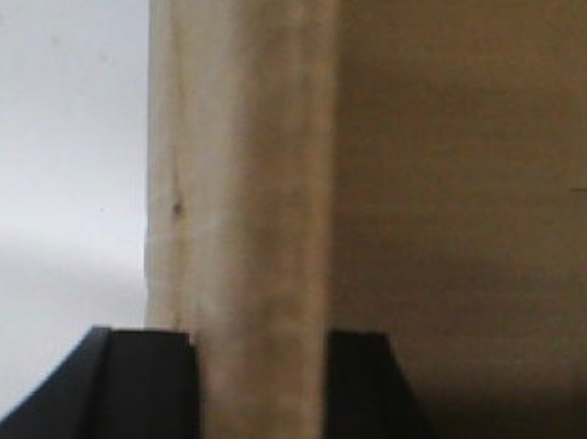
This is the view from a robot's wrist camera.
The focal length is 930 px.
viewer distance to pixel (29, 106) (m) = 0.380
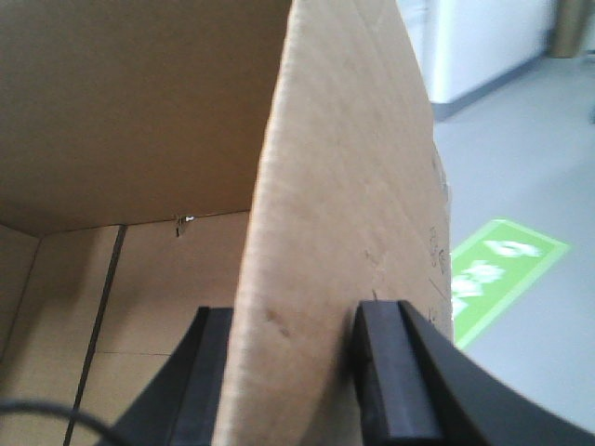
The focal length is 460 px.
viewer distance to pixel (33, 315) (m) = 0.418
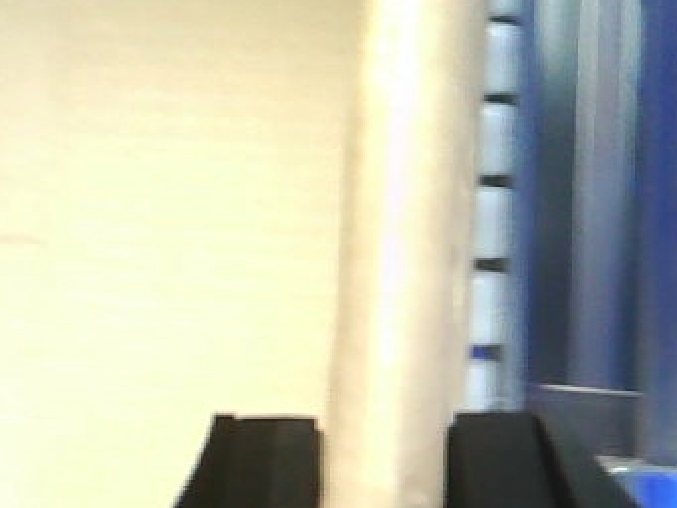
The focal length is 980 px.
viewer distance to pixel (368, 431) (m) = 0.098
